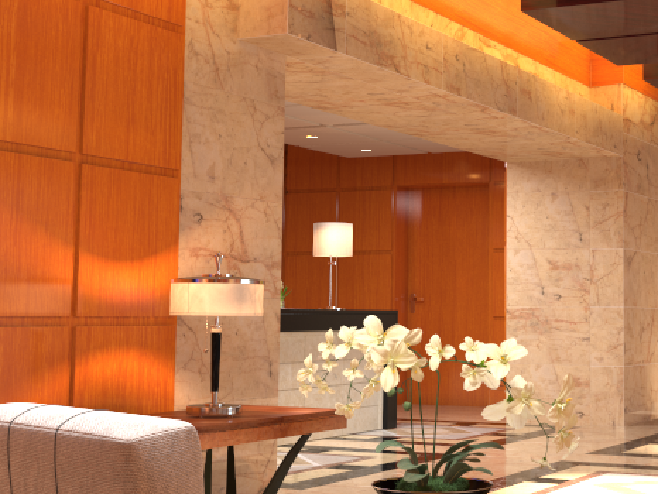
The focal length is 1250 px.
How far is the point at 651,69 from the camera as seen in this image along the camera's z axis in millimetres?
11229

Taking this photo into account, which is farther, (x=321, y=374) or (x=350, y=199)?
(x=350, y=199)

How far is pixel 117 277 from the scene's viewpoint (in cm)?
656

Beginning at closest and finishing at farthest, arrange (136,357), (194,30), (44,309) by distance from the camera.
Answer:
(44,309), (136,357), (194,30)

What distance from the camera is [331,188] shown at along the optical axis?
15960mm

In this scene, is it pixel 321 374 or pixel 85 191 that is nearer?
pixel 85 191

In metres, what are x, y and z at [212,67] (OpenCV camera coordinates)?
(-0.67, -1.04, 7.32)

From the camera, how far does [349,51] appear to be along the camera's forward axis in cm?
793

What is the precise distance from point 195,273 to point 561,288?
6.48 meters

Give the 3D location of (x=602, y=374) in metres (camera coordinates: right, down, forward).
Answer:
(2.77, 1.30, 12.55)

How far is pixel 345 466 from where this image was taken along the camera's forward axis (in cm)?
927

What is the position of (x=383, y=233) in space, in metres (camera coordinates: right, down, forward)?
(0.68, -0.17, 15.50)

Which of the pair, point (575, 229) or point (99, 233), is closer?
point (99, 233)

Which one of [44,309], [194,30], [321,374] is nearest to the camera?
[44,309]

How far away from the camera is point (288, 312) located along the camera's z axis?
421 inches

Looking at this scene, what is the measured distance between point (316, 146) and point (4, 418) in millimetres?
11853

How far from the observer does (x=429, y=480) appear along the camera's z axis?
11.2 feet

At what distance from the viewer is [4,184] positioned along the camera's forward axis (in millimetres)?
5919

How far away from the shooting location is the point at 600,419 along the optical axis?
12.5m

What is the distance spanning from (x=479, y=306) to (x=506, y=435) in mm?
3754

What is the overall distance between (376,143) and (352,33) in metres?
5.50

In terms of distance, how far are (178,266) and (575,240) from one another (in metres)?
6.65

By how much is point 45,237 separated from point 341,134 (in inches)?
274
